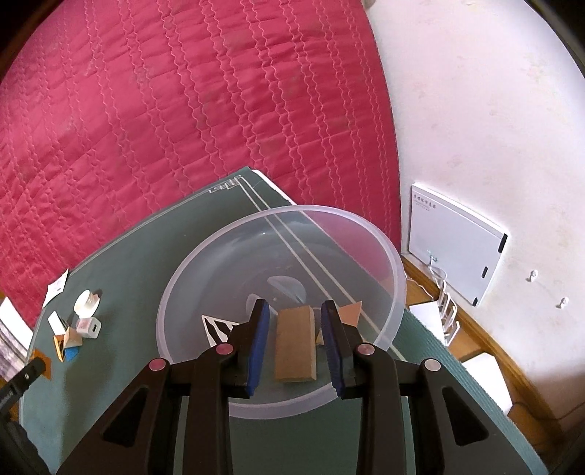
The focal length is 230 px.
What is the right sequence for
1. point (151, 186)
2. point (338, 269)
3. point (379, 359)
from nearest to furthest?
point (379, 359) → point (338, 269) → point (151, 186)

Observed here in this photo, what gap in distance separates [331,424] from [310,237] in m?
0.20

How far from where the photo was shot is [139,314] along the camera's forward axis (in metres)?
0.24

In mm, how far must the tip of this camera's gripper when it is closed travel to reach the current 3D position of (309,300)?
74

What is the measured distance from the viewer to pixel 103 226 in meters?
0.45

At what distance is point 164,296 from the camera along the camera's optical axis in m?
0.20

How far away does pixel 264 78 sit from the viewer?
1.449ft

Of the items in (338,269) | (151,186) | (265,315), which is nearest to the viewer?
(265,315)

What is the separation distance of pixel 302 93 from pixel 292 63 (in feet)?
0.30

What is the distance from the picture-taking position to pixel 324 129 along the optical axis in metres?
0.57

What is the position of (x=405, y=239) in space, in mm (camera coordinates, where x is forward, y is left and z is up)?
(918, -501, 31)

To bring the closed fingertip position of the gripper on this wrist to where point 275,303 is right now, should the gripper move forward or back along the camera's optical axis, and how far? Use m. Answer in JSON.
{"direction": "forward", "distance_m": 0.077}

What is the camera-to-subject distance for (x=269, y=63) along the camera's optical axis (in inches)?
16.67

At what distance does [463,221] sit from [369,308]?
2.025 ft

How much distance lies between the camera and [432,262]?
0.78m

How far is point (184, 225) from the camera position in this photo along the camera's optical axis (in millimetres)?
392

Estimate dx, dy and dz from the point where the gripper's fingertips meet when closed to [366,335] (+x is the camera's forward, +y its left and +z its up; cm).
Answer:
(2.9, -5.6, -3.3)

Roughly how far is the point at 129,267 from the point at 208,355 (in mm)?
380

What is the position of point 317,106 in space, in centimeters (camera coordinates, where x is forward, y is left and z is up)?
(52.5, -6.6, 38.2)

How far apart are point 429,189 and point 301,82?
54.5 centimetres

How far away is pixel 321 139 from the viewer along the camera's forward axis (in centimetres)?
57.6

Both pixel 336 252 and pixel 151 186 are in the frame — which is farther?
pixel 151 186

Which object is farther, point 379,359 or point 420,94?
point 420,94

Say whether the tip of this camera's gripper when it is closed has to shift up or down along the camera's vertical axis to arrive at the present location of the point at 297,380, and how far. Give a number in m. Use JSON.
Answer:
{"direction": "down", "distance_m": 0.055}

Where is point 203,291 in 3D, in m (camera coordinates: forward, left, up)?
(0.234, 0.100, -0.050)

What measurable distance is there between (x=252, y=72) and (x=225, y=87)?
0.08 meters

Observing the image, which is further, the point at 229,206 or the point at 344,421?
the point at 229,206
